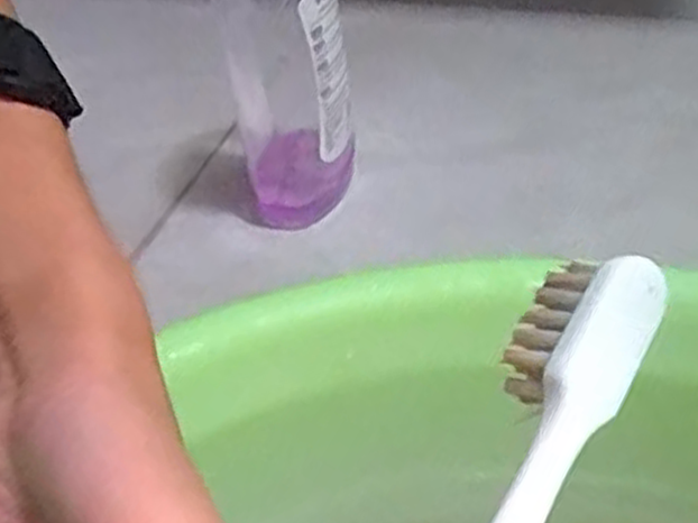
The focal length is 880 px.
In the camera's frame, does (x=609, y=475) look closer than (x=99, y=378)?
No

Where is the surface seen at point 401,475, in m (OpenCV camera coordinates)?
(0.016, 0.065, 0.263)

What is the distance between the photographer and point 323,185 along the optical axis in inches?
19.18

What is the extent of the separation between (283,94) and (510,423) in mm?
301

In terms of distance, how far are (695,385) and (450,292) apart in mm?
72

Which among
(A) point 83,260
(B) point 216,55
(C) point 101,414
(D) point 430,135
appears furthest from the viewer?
(B) point 216,55

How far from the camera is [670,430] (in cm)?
24.1

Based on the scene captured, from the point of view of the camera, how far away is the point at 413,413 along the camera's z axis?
0.833ft

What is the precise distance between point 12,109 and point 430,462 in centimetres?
15.0

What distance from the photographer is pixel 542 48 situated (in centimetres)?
61.5

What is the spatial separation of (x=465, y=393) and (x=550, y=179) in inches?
11.22

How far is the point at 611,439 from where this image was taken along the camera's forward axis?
25.3 centimetres

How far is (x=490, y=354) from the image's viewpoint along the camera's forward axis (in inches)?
9.53

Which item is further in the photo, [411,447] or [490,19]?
[490,19]

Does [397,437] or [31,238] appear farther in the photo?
[397,437]

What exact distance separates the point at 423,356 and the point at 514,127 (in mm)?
333

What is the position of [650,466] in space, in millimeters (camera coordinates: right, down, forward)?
(89, 60, 248)

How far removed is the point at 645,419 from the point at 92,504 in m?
0.158

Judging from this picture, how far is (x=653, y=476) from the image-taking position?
24.9 centimetres

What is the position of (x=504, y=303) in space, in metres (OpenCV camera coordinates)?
(0.044, 0.012, 0.242)

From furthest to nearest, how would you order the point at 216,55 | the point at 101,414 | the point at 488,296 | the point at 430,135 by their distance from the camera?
1. the point at 216,55
2. the point at 430,135
3. the point at 488,296
4. the point at 101,414

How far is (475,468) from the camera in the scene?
264mm

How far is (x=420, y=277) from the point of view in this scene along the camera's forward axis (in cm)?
25.0
